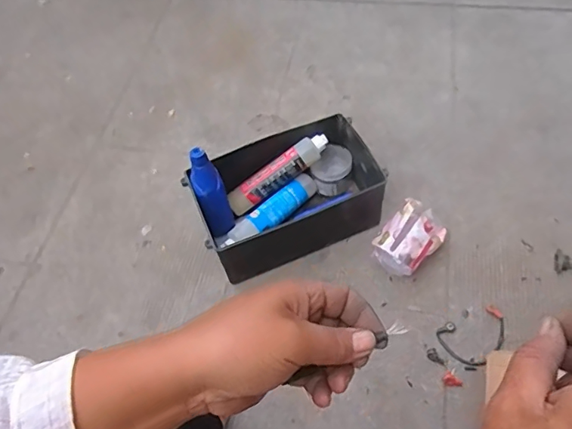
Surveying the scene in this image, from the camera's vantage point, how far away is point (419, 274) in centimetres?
90.4

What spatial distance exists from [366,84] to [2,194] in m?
0.877

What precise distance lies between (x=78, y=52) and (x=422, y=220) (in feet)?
3.486

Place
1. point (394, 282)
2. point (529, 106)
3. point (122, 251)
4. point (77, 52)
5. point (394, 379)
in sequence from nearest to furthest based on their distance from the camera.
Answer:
point (394, 379) < point (394, 282) < point (122, 251) < point (529, 106) < point (77, 52)

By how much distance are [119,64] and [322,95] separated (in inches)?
22.08

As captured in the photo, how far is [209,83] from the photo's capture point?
1252 millimetres

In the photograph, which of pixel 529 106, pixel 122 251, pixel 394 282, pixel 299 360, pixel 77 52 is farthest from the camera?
pixel 77 52

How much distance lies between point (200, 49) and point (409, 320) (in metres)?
0.884

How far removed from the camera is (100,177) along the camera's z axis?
111.3 centimetres

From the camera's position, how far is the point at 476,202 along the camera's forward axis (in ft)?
3.279

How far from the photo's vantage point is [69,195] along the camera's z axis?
1087 mm

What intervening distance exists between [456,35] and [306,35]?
1.281 ft

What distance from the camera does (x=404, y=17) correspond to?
1359 mm

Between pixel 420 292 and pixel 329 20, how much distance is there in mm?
843

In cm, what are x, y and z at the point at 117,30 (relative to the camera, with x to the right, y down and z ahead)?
(-47.6, -51.9, 144.9)

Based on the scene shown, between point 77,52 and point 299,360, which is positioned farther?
point 77,52

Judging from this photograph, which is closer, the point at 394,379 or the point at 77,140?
the point at 394,379

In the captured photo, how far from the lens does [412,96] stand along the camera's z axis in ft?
3.894

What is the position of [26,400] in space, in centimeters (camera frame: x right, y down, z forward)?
(-14.1, 10.2, 26.8)

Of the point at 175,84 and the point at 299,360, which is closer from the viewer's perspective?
the point at 299,360

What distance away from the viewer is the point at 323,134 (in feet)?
3.195

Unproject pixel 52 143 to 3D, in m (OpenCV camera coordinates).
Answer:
(-0.544, -0.163, 1.183)

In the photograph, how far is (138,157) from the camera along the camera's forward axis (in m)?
1.139
